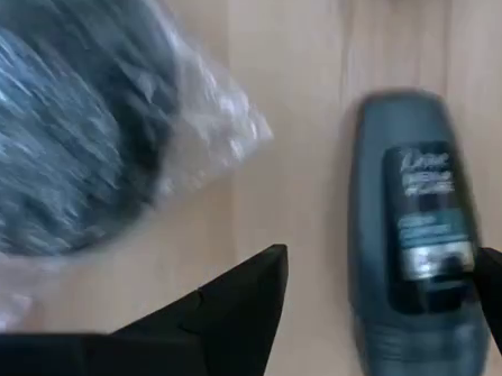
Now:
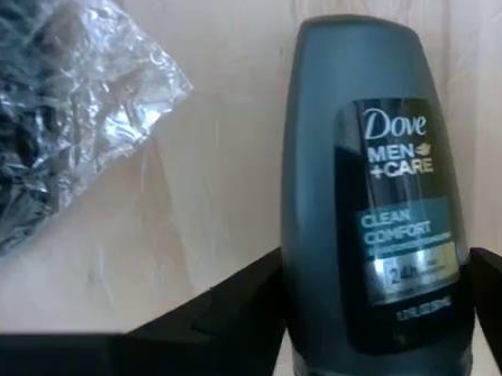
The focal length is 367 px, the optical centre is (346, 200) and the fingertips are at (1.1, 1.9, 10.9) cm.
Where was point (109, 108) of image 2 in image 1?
[214, 143]
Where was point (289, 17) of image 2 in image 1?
[338, 100]
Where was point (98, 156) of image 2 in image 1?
[198, 176]
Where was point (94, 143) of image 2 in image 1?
[198, 166]
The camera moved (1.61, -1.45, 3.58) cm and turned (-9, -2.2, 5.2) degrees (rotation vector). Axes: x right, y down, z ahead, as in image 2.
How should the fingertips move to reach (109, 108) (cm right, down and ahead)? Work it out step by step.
Same point in image 1: (214, 143)
Lens distortion: small
Corrected for the turn = (214, 143) rotated by (9, 2.2, -5.2) degrees = (218, 95)
Disparity in x = 218 - 109 = 109 px
Pixels from centre = 218 - 346 = -128 px
Depth = (focal length * move right - pixels from centre * move ahead) / disparity = (367 * 1.61 - (-128) * 3.58) / 109 = (590.87 - (-458.24)) / 109 = 1049.11 / 109 = 9.6 cm
Right of the camera = (x - centre x) * depth / focal length = (109 - 346) * 9.6 / 367 = -6.2 cm
Down from the camera = (y - centre y) * depth / focal length = (108 - 200) * 9.6 / 367 = -2.4 cm
From the fingertips = (right, down, depth) - fingertips = (-6.2, -2.4, 9.6) - (1.1, 1.9, 10.9) = (-7.3, -4.3, -1.3) cm
If I closed now, would that point be between the fingertips? no
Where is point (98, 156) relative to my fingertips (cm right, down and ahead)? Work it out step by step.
Same point in image 1: (198, 176)
Lens distortion: small
Corrected for the turn = (198, 176) rotated by (9, 2.2, -5.2) degrees = (207, 131)
Disparity in x = 207 - 98 = 109 px
Pixels from centre = 207 - 346 = -139 px
Depth = (focal length * move right - pixels from centre * move ahead) / disparity = (367 * 1.61 - (-139) * 3.58) / 109 = (590.87 - (-497.62)) / 109 = 1088.49 / 109 = 10.0 cm
Right of the camera = (x - centre x) * depth / focal length = (98 - 346) * 10.0 / 367 = -6.8 cm
Down from the camera = (y - centre y) * depth / focal length = (156 - 200) * 10.0 / 367 = -1.2 cm
From the fingertips = (right, down, depth) - fingertips = (-6.8, -1.2, 10.0) - (1.1, 1.9, 10.9) = (-7.9, -3.1, -0.9) cm
If I closed now, would that point be between the fingertips? no
